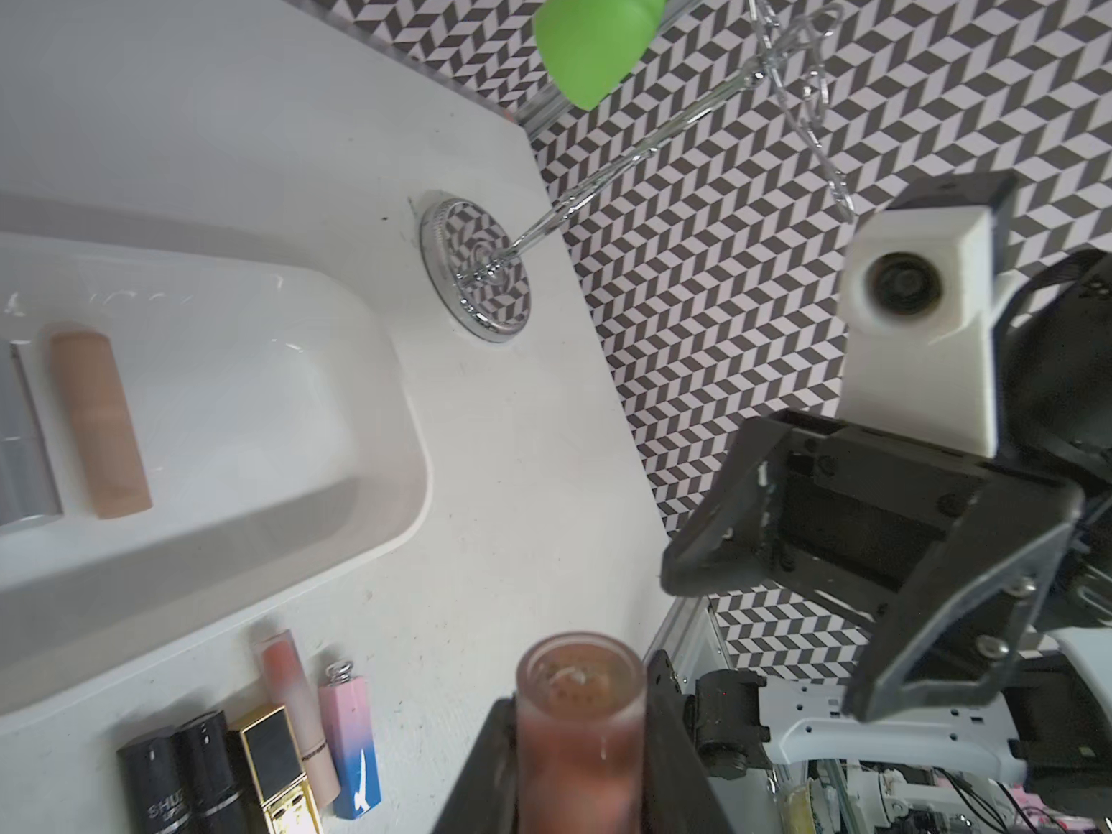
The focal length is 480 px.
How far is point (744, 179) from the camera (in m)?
0.665
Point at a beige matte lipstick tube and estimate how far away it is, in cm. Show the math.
Location: (80, 350)
Endpoints: (74, 331), (126, 515)
Size in the image = sqrt((126 - 74)^2 + (515 - 331)^2) = 191 px
Actual size: about 9.1 cm
Depth = focal length * actual size / size in the image = 480 * 9.1 / 191 = 22.9 cm
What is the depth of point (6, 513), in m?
0.204
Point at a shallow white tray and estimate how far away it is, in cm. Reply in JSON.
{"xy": [277, 434], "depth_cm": 32.0}
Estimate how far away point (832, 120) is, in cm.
60.1
